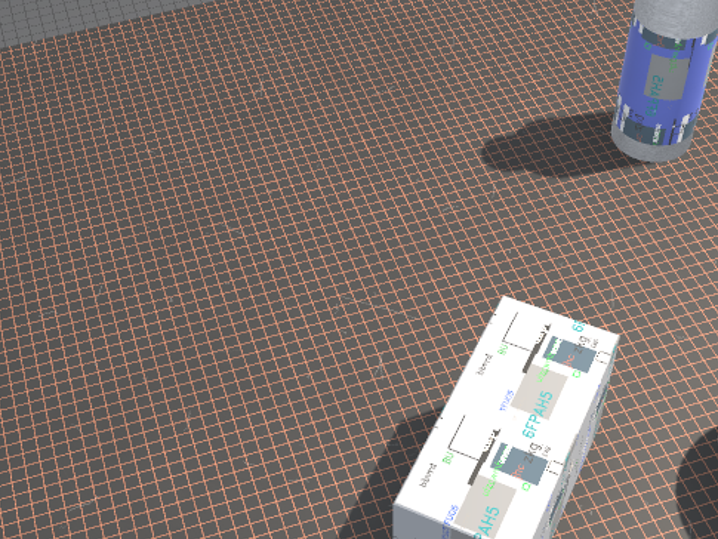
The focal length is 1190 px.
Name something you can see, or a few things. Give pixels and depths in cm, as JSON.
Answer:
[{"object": "box", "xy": [502, 464], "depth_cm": 54.7}]

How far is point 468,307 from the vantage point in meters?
0.72

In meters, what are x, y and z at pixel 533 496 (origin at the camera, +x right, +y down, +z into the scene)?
(0.078, 0.102, 0.536)

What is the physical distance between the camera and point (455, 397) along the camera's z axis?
22.52 inches

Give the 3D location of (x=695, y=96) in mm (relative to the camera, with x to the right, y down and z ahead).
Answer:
(212, -109, 757)

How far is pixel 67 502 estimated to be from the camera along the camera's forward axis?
0.63 meters

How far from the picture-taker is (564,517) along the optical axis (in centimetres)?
62.2

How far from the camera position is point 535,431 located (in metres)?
0.56

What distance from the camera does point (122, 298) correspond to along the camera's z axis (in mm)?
727

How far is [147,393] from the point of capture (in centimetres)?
68.0

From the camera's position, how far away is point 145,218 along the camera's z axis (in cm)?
77.1
